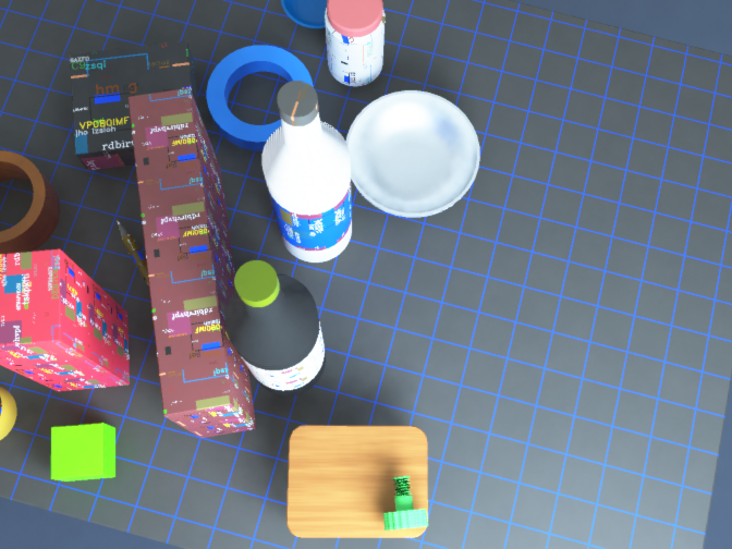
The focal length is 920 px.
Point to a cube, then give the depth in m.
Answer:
(83,452), 0.861 m

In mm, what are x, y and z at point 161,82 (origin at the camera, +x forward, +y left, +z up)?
(967, 213, 201)

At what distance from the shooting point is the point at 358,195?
38.66 inches

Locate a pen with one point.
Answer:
[134,252]

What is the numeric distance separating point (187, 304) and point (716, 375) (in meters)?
0.539

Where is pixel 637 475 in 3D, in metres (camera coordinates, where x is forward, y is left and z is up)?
(0.905, -0.269, -0.199)

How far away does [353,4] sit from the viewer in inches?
35.82

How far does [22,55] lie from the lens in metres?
1.023

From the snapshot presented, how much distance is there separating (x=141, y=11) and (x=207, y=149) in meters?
0.258

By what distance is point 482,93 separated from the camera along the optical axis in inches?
39.97

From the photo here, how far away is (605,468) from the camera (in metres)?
0.906

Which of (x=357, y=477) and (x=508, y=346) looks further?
(x=508, y=346)

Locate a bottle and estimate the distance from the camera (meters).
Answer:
(308, 178), 0.762 meters

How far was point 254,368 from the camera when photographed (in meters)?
0.796

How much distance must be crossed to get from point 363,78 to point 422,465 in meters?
0.419

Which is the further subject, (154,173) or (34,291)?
(154,173)

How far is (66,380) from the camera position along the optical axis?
0.872 meters

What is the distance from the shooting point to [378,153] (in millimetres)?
990

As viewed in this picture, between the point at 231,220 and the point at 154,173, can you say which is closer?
the point at 154,173

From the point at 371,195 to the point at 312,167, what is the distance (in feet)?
0.704
